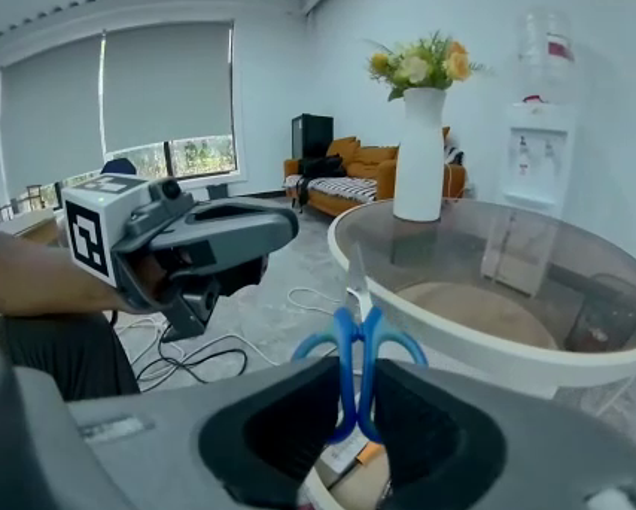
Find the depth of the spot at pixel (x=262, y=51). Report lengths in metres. 2.48 m
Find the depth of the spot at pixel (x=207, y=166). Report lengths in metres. 2.99 m
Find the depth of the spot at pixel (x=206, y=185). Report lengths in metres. 2.93 m
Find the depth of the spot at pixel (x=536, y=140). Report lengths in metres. 0.58 m
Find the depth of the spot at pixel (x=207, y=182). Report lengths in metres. 2.93 m
